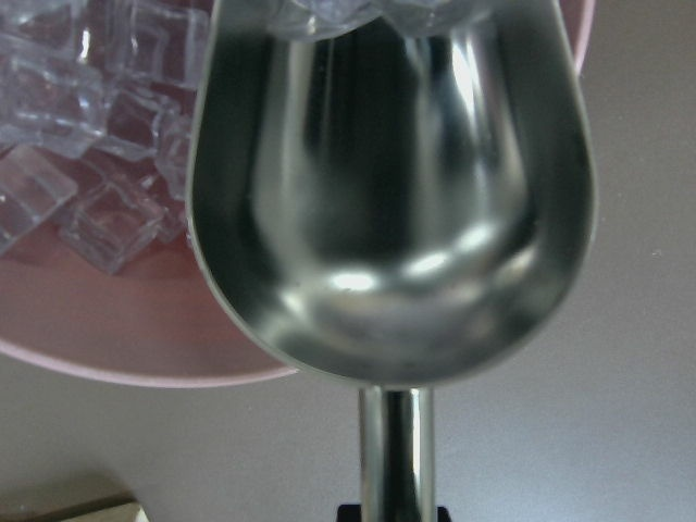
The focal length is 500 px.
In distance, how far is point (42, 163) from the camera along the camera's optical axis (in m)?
0.160

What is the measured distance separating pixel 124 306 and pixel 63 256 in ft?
0.086

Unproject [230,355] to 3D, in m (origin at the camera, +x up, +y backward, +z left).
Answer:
(-0.029, -0.152, 0.036)

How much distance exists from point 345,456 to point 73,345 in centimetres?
18.0

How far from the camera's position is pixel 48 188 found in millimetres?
160

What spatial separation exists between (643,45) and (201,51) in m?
0.197

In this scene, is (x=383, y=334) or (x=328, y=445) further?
(x=328, y=445)

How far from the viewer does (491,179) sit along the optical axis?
14.0cm

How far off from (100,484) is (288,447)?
100 millimetres

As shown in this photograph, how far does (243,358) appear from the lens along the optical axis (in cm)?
15.0

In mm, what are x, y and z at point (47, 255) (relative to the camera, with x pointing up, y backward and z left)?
(1, -159, 96)

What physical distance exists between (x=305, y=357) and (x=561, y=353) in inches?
8.27

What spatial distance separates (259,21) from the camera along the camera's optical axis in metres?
0.135

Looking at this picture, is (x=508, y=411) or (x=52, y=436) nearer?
(x=52, y=436)

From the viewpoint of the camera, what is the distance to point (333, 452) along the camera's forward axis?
0.918 ft

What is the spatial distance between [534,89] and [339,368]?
0.093m

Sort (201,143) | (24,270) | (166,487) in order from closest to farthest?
(201,143) < (24,270) < (166,487)

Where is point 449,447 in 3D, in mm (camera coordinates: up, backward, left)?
(-109, -290, -58)

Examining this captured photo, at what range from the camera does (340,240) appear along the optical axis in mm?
136

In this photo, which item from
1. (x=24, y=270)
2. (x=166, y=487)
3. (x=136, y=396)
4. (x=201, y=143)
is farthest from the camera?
(x=166, y=487)

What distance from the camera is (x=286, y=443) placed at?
0.897 feet

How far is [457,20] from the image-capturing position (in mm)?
140
